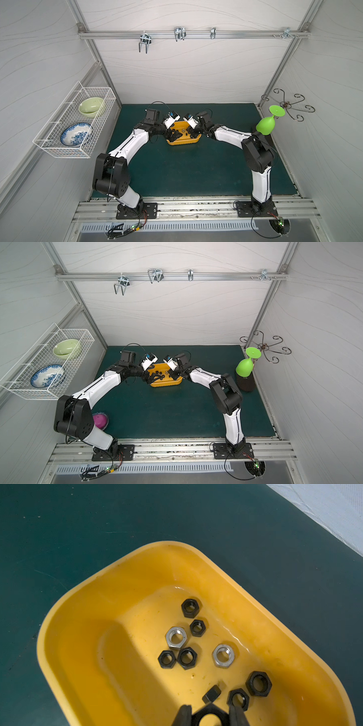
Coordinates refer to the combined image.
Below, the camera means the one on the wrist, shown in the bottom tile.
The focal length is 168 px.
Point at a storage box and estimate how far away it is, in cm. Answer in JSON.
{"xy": [78, 620], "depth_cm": 16.6}
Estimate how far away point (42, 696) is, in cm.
18.1
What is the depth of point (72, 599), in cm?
15.4
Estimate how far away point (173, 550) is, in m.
0.189
